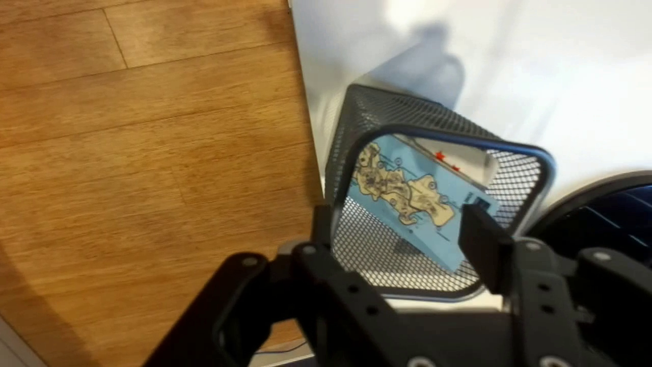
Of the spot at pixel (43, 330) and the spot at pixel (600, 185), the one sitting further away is the spot at pixel (43, 330).
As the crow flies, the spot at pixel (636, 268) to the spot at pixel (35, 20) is 114.7 cm.
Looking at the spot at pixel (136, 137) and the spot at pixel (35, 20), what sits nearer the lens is the spot at pixel (35, 20).
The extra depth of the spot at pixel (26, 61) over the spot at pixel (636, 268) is 79.9 cm.
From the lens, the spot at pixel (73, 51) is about 90.4 cm away.
